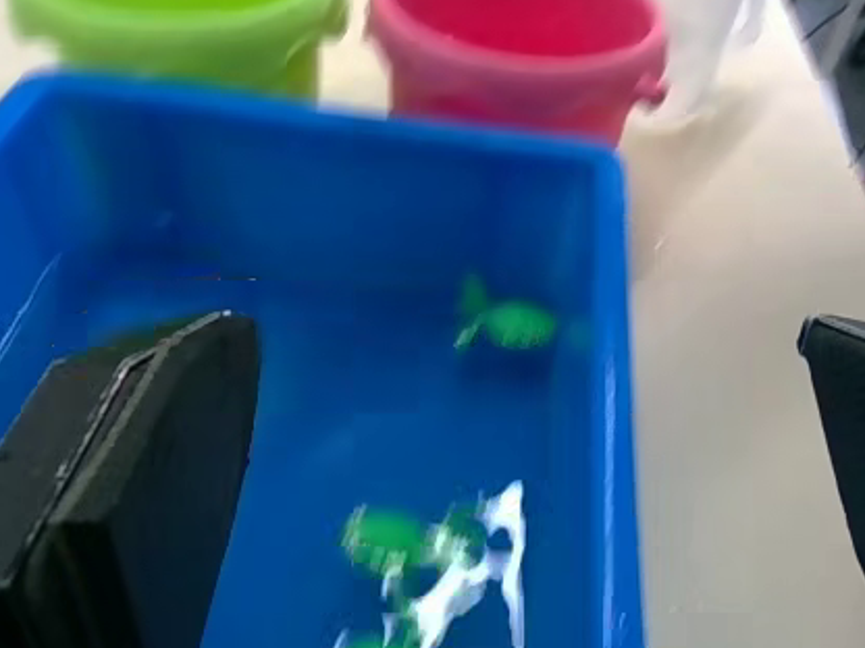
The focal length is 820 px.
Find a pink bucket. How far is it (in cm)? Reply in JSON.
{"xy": [475, 67], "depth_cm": 26.8}
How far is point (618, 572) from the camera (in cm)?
16.4
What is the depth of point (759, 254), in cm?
36.7
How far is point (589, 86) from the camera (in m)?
0.271
